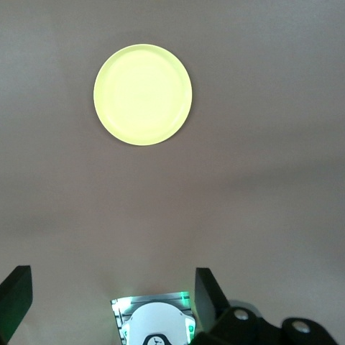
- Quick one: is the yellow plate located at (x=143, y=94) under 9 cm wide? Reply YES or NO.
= NO
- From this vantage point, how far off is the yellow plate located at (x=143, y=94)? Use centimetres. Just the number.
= 53.4
